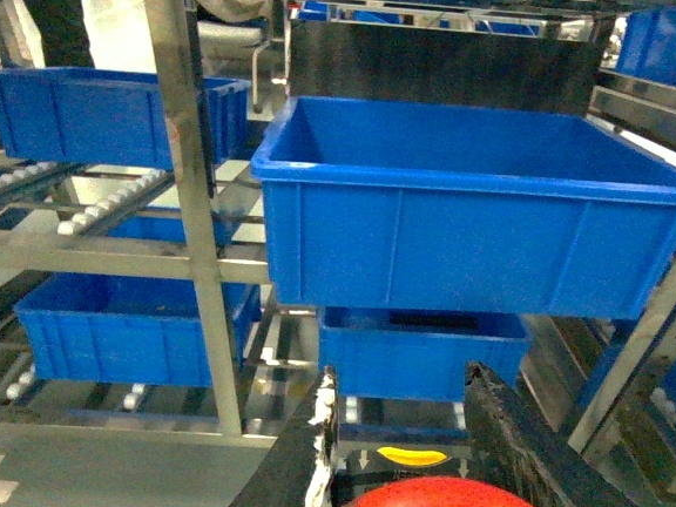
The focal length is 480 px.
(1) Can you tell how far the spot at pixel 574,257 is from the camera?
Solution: 47.1 cm
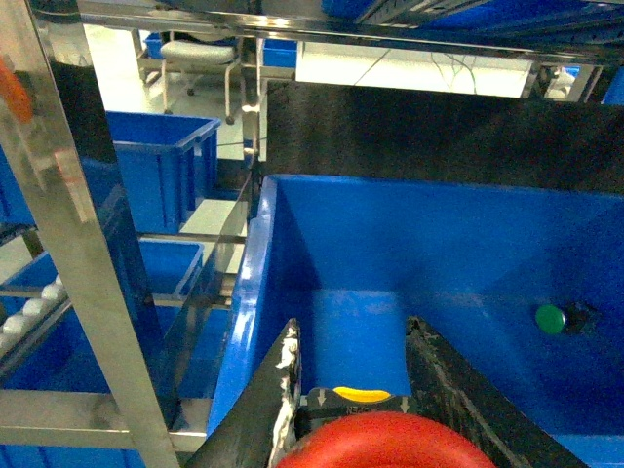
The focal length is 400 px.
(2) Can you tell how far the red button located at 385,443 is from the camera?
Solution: 6.0 cm
